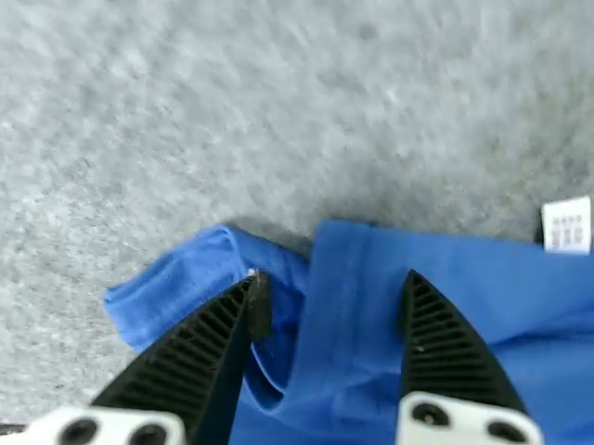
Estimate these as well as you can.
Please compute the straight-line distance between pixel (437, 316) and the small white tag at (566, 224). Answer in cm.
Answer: 6.2 centimetres.
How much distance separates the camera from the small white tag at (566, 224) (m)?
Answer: 0.133 metres.
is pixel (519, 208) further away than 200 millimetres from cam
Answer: Nope.
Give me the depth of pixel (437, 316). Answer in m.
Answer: 0.105 metres.
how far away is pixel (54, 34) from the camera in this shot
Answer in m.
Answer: 0.115 metres.
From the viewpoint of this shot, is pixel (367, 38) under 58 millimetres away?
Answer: Nope.
